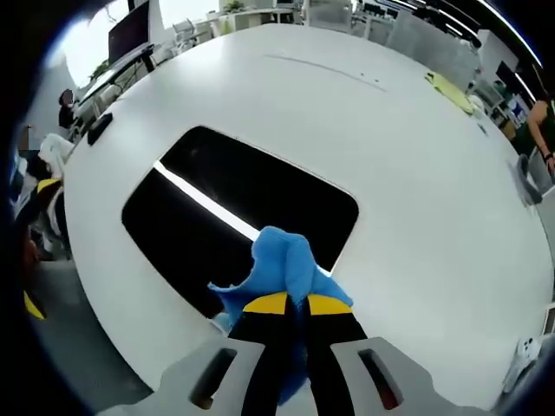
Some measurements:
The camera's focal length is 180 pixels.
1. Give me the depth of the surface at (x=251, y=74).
26.7 cm
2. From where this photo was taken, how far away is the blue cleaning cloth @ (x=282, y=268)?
11.6 cm
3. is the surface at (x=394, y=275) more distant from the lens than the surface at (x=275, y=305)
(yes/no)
Yes
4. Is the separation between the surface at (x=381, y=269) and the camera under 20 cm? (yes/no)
Yes
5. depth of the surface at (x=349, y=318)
7.5 cm
